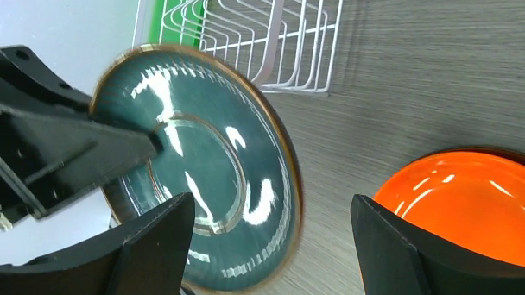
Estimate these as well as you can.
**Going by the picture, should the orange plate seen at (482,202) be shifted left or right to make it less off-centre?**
left

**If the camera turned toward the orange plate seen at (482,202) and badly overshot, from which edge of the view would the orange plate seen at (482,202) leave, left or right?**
left

